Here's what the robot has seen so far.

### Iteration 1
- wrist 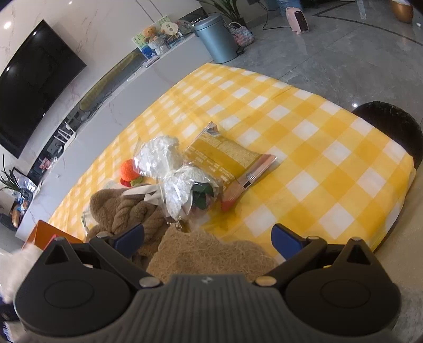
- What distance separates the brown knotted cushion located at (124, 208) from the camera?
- 21.5 centimetres.

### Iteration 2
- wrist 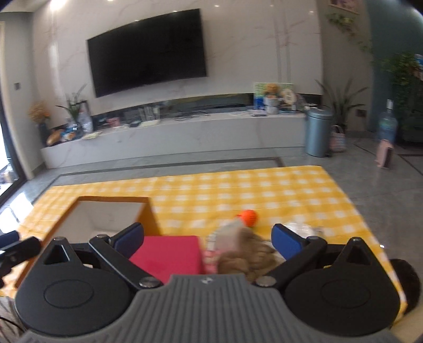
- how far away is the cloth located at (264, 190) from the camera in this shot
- 53.8 centimetres.
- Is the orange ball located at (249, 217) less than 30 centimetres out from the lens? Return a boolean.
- False
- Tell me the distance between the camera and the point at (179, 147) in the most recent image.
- 175.4 centimetres.
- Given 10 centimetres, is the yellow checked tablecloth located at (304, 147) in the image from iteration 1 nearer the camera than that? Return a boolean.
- False
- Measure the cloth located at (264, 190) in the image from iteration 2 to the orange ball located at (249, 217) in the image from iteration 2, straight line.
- 16.0 centimetres.
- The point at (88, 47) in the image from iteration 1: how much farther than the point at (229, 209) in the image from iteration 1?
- 91.8 centimetres.
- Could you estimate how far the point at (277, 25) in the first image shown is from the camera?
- 138.9 centimetres.
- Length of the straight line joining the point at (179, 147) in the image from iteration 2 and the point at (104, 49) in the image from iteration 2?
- 124.5 centimetres.
